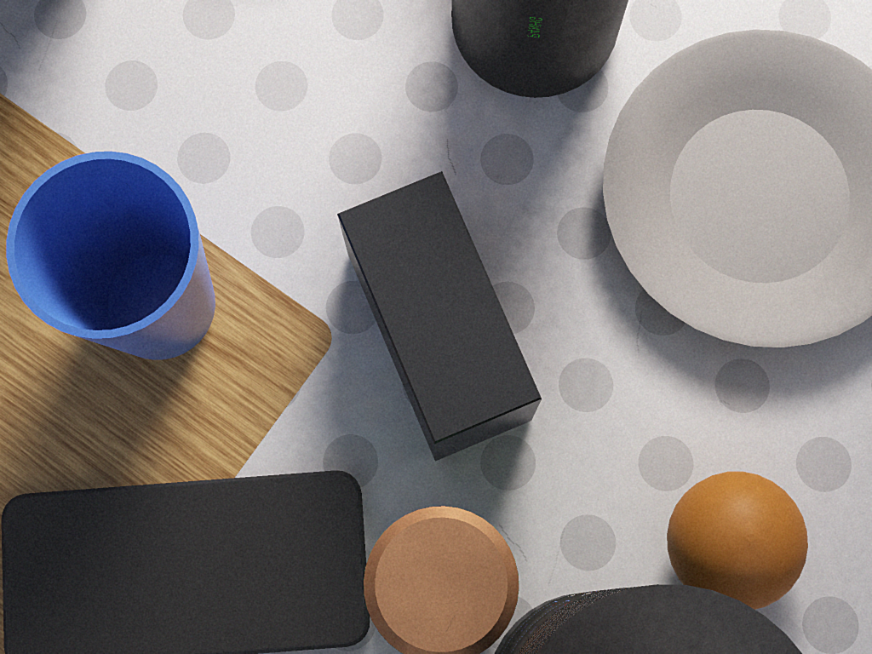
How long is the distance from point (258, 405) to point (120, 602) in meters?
0.101

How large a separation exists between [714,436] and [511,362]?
11.7 centimetres

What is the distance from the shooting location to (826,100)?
2.188ft

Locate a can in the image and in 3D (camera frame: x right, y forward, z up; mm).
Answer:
(441, 582), at (2, 507, -87)

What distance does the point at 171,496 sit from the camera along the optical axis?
0.638 meters

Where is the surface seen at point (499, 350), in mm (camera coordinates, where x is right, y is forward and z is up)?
(25, 586, -9)

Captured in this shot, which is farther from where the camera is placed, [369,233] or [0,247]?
[0,247]

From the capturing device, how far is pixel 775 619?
636 millimetres

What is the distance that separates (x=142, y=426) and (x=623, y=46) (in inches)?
10.83

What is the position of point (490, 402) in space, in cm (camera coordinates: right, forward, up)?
(2.1, 58.2, -2.9)

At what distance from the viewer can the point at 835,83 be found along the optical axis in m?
0.664

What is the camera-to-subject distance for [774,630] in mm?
404

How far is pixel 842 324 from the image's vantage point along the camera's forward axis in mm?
639

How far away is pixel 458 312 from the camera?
58.9 cm

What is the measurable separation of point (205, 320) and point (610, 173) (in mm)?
186

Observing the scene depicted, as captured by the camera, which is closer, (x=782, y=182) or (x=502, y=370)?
(x=502, y=370)

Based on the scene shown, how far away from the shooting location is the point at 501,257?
2.183ft

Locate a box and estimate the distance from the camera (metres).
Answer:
[439, 316], 0.588 metres

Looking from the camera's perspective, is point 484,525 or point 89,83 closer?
point 484,525
